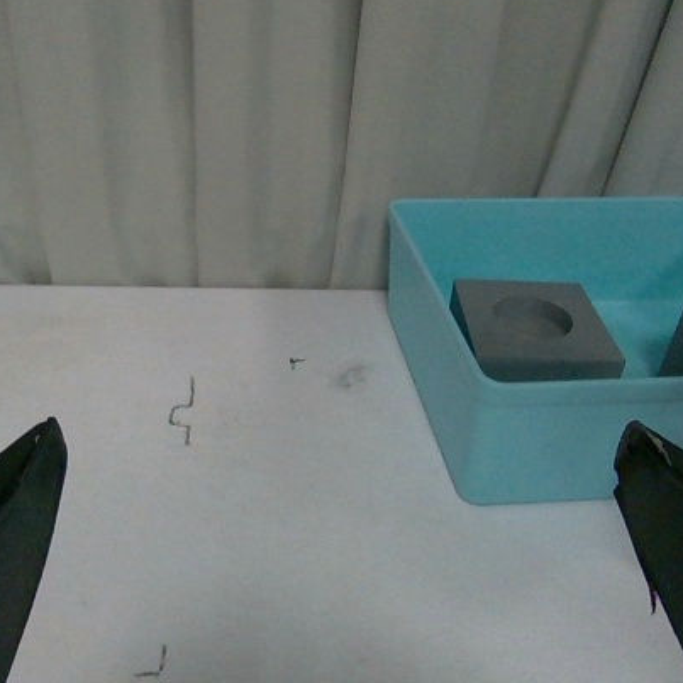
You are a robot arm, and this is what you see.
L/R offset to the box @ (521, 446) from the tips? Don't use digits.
Right by thirteen centimetres
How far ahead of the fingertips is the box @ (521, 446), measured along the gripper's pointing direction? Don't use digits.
Twenty centimetres
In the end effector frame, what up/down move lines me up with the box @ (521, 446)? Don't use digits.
Down by twenty centimetres
